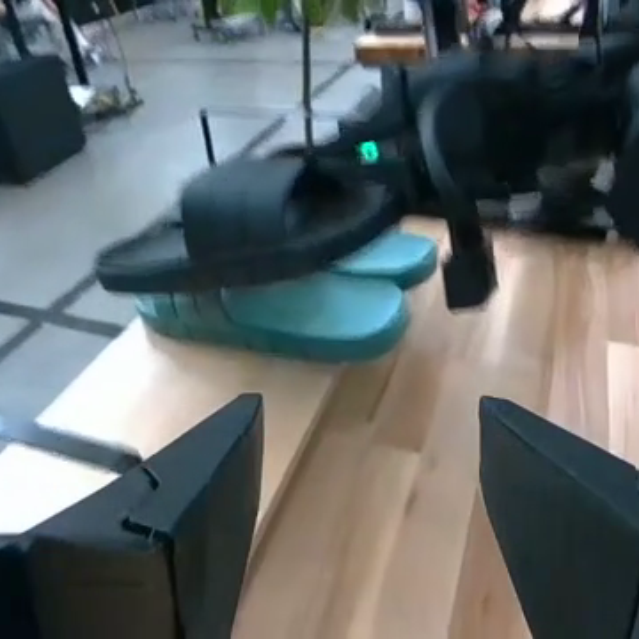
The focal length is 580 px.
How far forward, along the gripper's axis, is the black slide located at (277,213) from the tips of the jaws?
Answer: ~25cm.
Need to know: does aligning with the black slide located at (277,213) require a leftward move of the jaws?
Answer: Yes.
